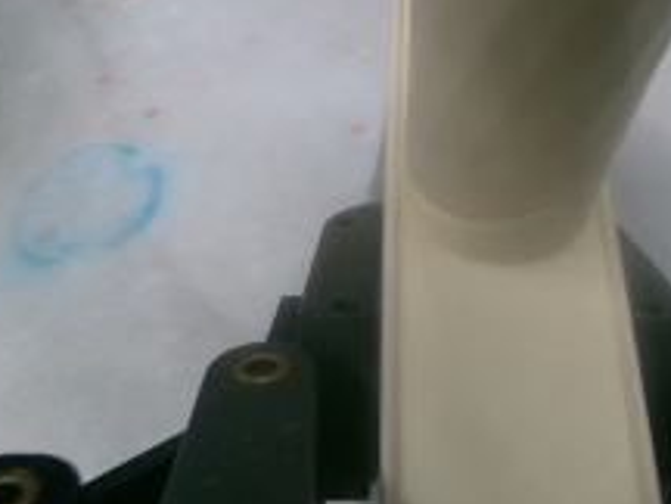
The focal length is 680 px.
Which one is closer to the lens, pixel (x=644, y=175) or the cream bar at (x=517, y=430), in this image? cream bar at (x=517, y=430)
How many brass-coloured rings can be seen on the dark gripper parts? Two
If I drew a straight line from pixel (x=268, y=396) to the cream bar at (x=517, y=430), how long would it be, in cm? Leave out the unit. 2.6
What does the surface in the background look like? It is a whitish surface with blue and reddish marks on it.
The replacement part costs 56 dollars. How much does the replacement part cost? 56 dollars
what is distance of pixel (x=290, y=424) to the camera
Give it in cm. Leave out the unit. 6.5
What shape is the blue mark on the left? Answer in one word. Oval
